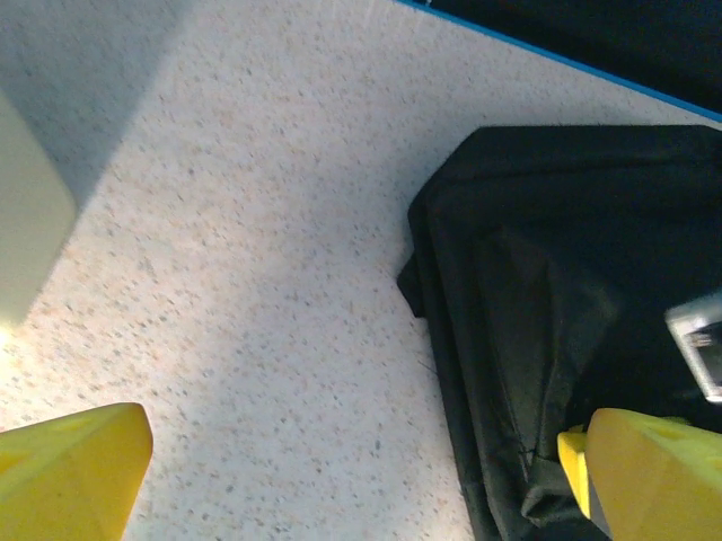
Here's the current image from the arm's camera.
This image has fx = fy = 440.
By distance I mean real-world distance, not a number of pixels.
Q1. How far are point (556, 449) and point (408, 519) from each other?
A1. 4.1 in.

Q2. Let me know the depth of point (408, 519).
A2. 11.0 in.

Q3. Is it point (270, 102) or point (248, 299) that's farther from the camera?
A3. Point (270, 102).

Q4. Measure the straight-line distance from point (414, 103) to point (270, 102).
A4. 5.0 in.

